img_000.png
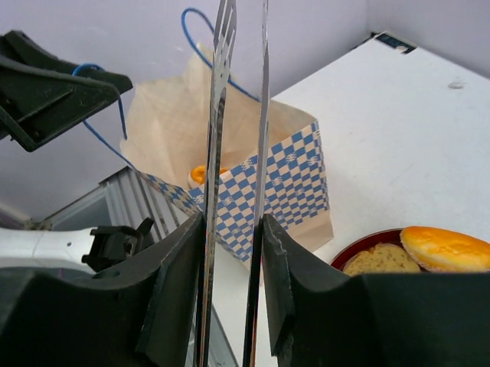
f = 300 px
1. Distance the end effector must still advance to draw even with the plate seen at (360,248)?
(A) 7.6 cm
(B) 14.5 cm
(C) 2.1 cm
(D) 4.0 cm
B
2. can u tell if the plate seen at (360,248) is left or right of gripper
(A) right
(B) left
A
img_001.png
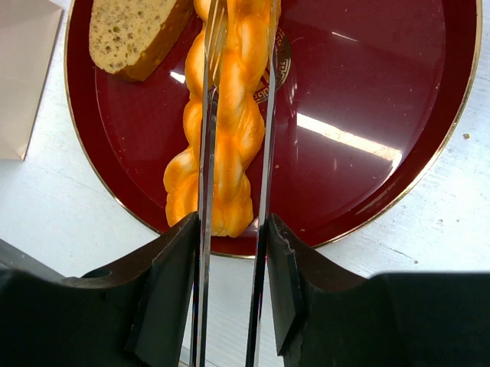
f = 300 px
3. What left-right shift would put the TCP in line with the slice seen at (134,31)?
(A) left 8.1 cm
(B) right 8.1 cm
A
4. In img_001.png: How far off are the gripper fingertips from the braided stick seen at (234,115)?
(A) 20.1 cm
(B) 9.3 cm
B
